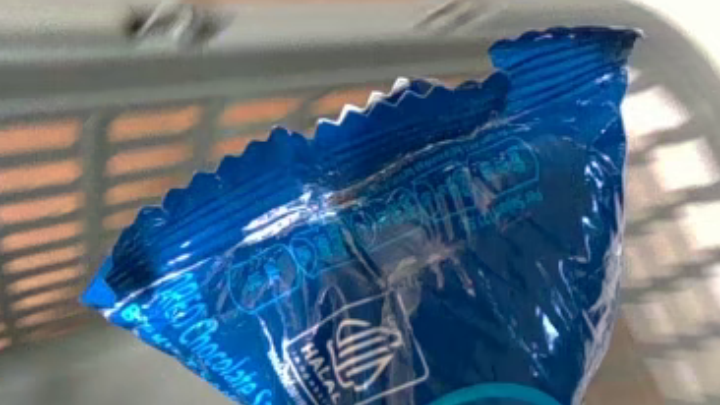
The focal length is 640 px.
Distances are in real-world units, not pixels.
[request] The point at x=207, y=122 is how far from the point at x=20, y=231?
[reply] 84 millimeters
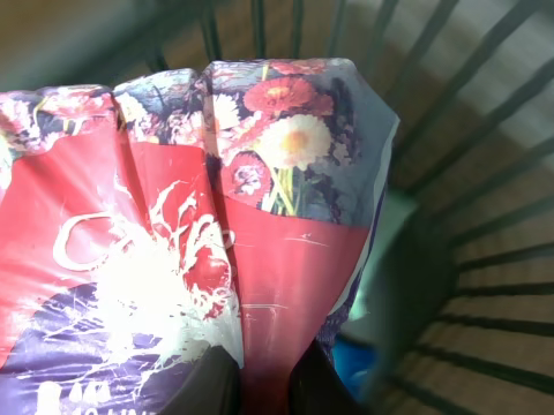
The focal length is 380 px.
[request] The point at x=137, y=397 is how far from the point at x=454, y=318?
[reply] 305 millimeters
